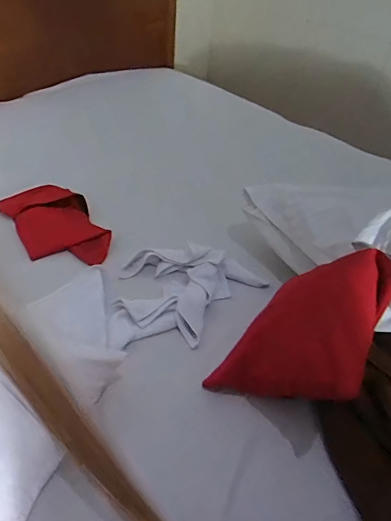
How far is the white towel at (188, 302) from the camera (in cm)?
83.8
